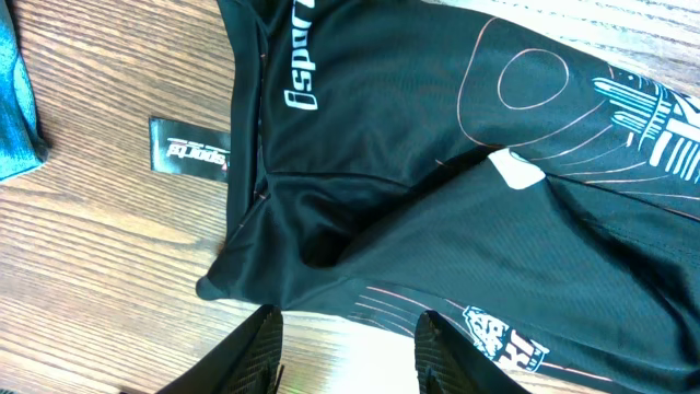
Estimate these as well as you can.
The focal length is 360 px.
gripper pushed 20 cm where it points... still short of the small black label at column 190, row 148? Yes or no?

no

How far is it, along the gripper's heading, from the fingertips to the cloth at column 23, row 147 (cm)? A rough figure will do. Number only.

10

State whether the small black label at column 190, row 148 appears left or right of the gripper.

left

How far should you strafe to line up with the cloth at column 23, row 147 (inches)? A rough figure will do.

left by 7

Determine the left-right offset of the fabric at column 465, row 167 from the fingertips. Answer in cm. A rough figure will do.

right by 5

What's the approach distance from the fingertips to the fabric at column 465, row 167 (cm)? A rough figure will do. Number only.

9

